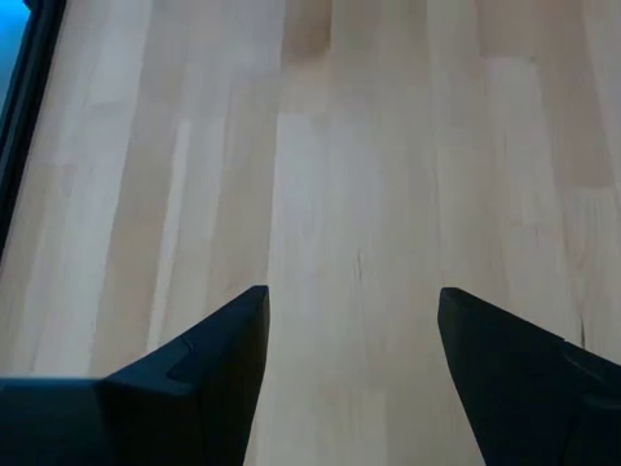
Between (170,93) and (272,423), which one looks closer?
(272,423)

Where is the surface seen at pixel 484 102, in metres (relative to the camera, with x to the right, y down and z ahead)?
(0.153, -0.115, 0.371)

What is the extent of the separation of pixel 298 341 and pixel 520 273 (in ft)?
0.59

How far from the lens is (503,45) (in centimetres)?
38.7

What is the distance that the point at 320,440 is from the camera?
29.9 centimetres

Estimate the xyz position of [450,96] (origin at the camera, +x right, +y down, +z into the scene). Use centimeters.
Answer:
(12.5, -12.2, 37.5)

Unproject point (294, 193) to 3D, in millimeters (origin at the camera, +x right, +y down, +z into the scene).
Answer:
(-14, -34, 359)

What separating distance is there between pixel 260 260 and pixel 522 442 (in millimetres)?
283

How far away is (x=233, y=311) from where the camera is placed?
0.09 m

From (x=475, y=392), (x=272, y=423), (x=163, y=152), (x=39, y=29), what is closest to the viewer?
(x=475, y=392)

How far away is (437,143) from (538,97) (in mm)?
100

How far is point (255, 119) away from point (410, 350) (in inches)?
9.43

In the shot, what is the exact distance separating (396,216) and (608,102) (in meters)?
0.21

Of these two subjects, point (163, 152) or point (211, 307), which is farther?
point (163, 152)

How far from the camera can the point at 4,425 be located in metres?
0.04

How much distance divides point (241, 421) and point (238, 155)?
31.6 cm

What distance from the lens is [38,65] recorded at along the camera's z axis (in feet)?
1.35

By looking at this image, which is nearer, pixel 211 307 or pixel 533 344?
pixel 533 344

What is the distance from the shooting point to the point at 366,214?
348 millimetres

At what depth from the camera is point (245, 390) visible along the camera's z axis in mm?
83

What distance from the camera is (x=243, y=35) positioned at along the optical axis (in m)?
0.41

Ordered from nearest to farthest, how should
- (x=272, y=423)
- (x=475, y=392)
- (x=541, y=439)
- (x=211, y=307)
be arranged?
(x=541, y=439), (x=475, y=392), (x=272, y=423), (x=211, y=307)

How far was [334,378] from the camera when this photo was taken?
31.1 cm
